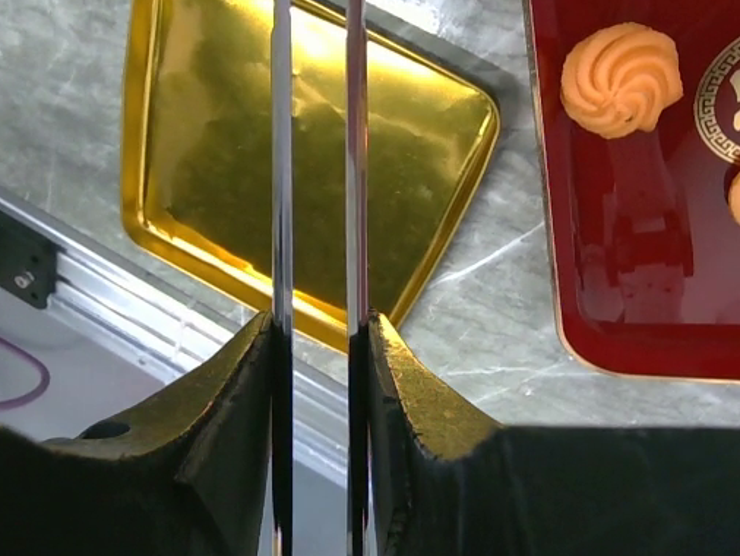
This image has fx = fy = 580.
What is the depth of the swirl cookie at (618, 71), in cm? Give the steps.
Real size ≈ 3.9 cm
Edge pixels: (609, 28), (631, 132)
Apparent size = √((631 − 609)² + (132 − 28)²) = 106 px
Depth = focal length × real size ÷ apparent size = 580 × 3.9 ÷ 106 = 21.3 cm
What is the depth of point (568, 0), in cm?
20.7
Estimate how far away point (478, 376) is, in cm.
32.6
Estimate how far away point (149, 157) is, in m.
0.32
